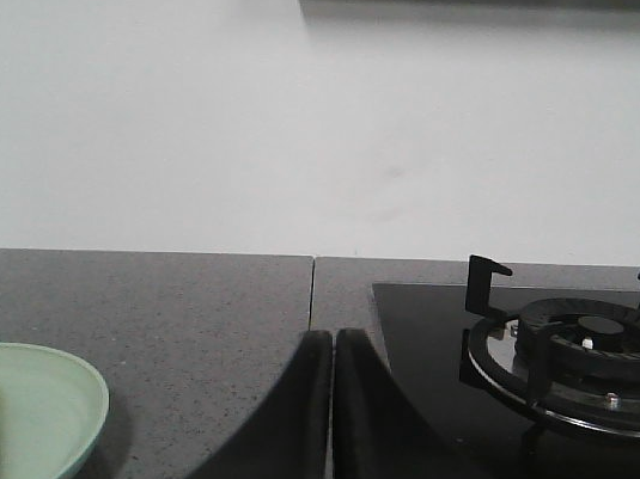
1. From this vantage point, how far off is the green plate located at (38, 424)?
13.7 inches
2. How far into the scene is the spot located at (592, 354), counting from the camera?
14.8 inches
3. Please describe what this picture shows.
The picture shows a speckled grey surface with a pale green, rounded dish partly visible on the left, a black gas burner on a dark panel on the right, a plain white wall behind, and dark gripper fingers at the bottom centre.
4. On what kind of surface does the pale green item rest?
A speckled grey countertop
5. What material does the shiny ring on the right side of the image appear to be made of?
The shiny ring appears to be made of polished metal.
